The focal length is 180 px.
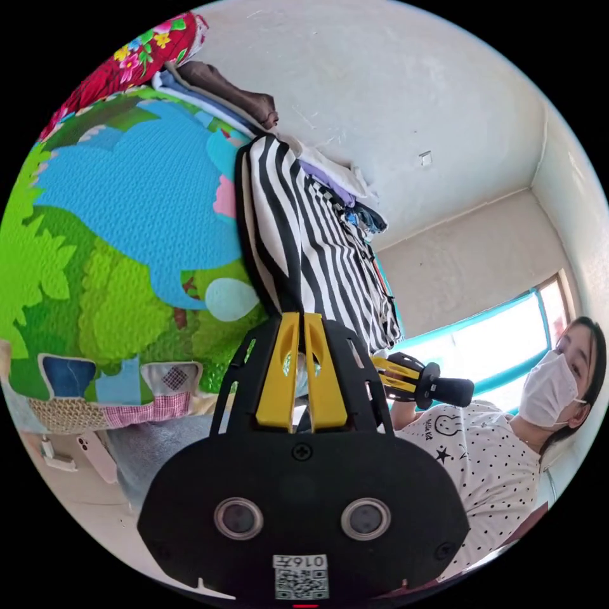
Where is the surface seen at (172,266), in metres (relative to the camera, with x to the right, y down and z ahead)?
(-0.148, -0.050, 0.161)

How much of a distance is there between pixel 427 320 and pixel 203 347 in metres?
2.874

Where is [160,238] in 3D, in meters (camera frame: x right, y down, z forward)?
(-0.167, -0.084, 0.153)

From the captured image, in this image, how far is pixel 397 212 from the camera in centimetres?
179.9

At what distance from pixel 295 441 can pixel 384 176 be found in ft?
6.212

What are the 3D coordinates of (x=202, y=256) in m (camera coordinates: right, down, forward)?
(-0.132, -0.070, 0.198)

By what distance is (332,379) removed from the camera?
7.6 centimetres

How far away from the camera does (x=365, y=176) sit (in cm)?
124.7

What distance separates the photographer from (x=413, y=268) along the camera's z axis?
237.1cm

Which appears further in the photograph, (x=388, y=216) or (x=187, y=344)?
(x=388, y=216)

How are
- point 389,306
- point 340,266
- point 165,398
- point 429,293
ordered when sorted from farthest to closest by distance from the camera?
1. point 429,293
2. point 389,306
3. point 340,266
4. point 165,398

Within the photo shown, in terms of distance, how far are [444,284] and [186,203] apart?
294.4 centimetres

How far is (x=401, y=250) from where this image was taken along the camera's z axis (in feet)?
8.033

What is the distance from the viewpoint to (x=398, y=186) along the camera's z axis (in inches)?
54.48

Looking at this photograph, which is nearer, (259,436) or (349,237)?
(259,436)

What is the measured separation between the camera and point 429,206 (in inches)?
66.95

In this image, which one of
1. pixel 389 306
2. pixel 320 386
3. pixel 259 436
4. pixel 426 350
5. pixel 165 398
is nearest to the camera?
pixel 259 436

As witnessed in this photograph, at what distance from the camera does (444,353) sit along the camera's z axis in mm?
2588

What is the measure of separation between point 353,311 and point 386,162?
4.866 ft

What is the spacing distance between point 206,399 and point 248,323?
112mm

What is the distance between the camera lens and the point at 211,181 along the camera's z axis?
244mm

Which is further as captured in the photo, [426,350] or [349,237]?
[426,350]

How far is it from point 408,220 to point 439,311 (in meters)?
1.369
